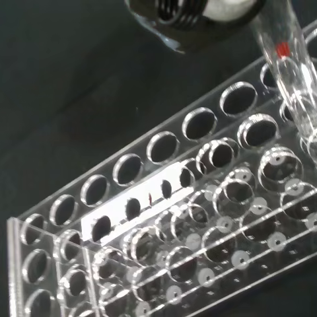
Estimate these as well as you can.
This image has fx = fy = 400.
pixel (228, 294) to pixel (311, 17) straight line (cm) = 21
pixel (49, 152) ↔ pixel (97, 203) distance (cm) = 18
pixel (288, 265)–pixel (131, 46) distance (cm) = 26
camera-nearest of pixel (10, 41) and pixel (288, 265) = pixel (288, 265)
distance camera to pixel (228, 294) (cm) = 24
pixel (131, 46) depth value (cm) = 40
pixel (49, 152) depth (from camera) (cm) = 39
